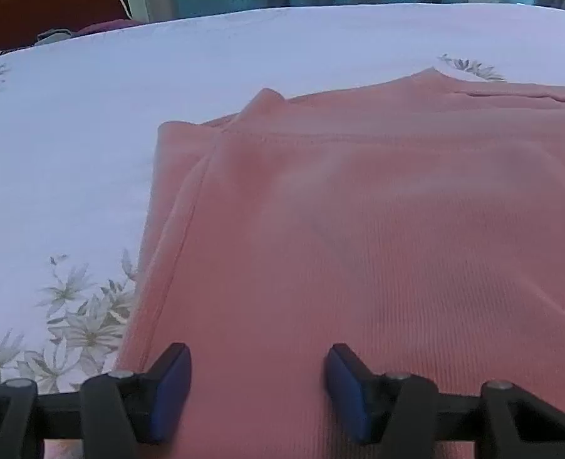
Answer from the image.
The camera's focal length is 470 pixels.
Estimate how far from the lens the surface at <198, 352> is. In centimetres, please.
15.5 cm from the camera.

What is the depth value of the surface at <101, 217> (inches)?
That's 9.5 in.

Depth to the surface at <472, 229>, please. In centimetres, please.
Estimated at 18.6 cm.

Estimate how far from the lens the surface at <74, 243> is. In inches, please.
8.9 in from the camera.

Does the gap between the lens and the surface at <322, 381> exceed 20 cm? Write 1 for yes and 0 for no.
0

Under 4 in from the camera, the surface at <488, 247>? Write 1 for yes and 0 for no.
0

